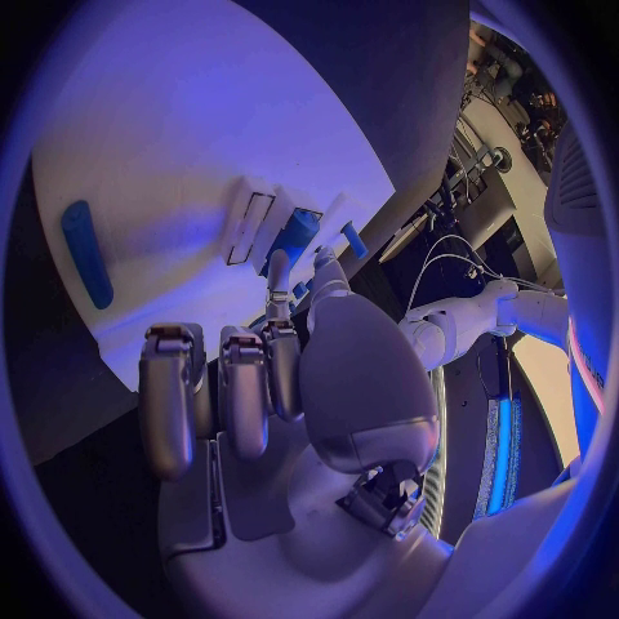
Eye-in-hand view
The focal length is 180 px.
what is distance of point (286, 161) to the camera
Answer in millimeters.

Around 100 millimeters

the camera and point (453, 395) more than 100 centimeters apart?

Yes

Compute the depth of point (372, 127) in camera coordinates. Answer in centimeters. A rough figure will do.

Around 11 centimeters

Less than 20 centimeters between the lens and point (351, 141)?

Yes

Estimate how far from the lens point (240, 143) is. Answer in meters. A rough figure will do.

Around 0.07 meters

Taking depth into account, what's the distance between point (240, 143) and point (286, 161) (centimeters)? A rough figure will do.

Around 4 centimeters

